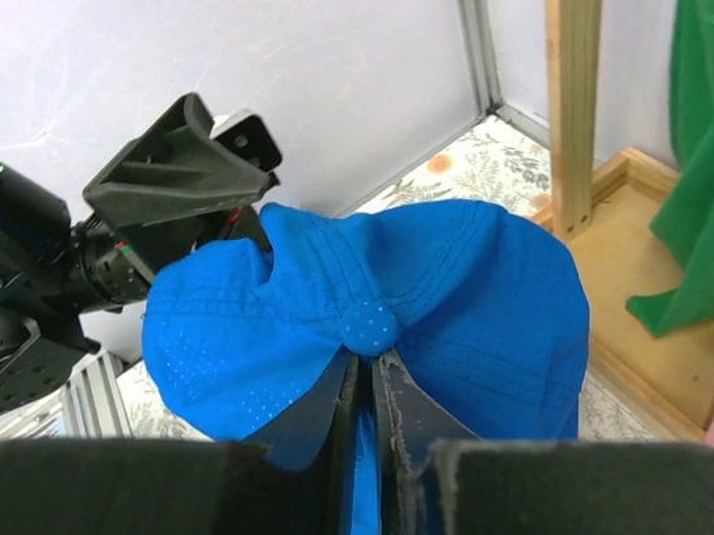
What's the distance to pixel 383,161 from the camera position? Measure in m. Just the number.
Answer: 0.838
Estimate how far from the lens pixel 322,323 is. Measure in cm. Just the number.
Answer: 14.8
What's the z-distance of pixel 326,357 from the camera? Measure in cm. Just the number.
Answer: 14.8
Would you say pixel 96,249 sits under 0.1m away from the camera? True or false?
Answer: false
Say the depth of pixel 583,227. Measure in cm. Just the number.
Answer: 62.9
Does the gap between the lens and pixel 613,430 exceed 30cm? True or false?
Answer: true
